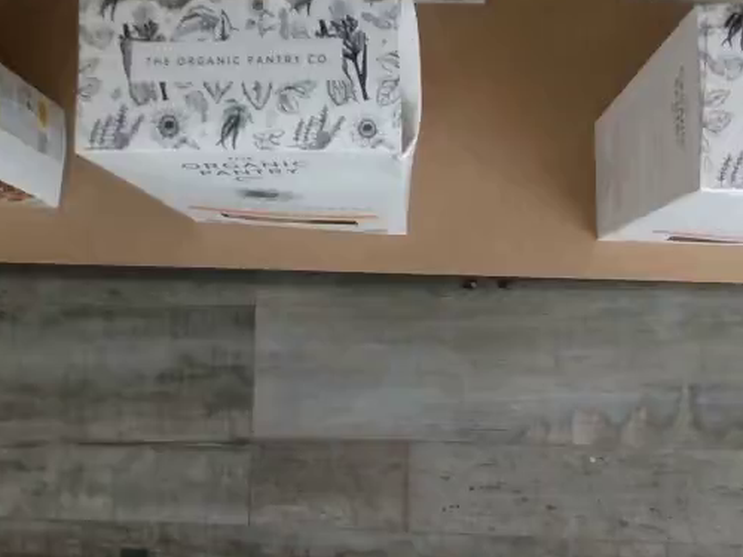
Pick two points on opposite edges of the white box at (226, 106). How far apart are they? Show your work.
Physical span ≈ 12.2 cm
Endpoints: (80, 101), (418, 114)
Span in the image = √((418 − 80)² + (114 − 101)²) = 338 px
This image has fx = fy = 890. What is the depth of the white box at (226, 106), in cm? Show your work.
Distance = focal length × physical span / span in the image = 890 × 12.2 / 338 = 32.1 cm
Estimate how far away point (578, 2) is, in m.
0.497
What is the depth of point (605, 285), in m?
0.547
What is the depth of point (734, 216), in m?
0.351
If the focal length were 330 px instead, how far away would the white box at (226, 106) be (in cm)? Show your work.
Distance = focal length × physical span / span in the image = 330 × 12.2 / 338 = 11.9 cm
